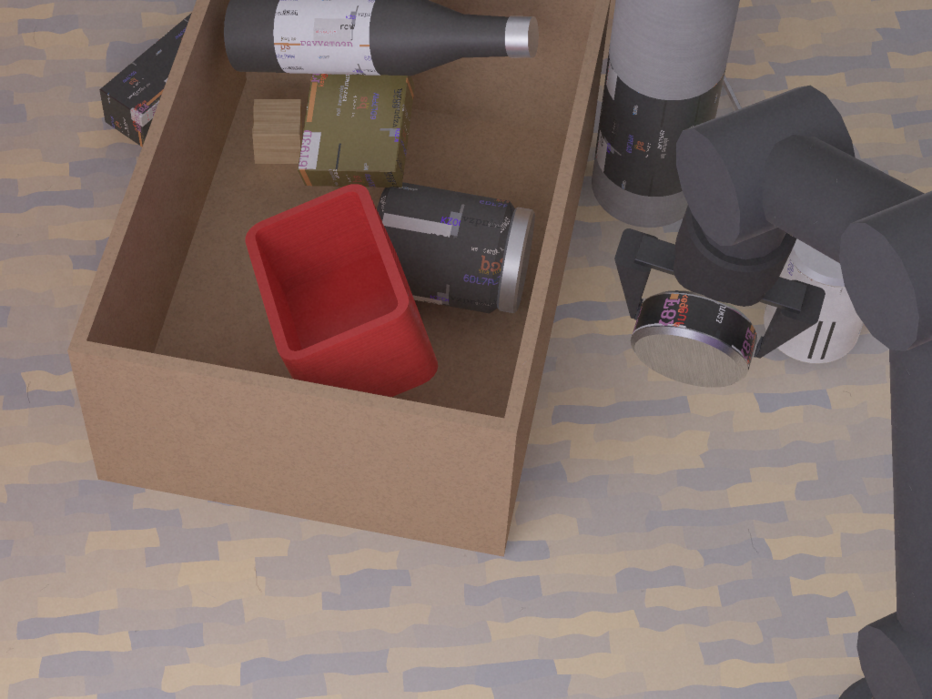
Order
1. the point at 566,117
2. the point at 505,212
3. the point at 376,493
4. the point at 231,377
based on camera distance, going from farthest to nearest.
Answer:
1. the point at 566,117
2. the point at 505,212
3. the point at 376,493
4. the point at 231,377

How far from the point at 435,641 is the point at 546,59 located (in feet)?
1.554

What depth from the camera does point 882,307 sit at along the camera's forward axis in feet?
3.523

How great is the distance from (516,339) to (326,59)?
0.838ft

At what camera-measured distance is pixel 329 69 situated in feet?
4.985

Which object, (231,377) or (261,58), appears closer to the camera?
(231,377)

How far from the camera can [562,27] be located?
1566 millimetres

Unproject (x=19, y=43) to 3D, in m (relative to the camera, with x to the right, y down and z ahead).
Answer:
(-0.374, -0.257, 1.710)

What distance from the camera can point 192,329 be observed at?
155.3 centimetres

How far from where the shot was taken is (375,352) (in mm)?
1376

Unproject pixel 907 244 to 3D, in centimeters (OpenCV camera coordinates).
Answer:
(22.6, -5.4, 104.2)

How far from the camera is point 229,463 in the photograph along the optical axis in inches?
56.05

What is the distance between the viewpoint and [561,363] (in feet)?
5.086

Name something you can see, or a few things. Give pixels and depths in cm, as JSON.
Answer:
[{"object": "can", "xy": [693, 339], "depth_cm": 139.5}, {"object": "jar", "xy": [459, 246], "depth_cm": 150.6}]

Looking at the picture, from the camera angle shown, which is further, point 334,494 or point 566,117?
point 566,117

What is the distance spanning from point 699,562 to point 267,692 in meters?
0.320

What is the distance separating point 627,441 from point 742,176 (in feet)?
1.311

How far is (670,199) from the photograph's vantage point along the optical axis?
159.8cm
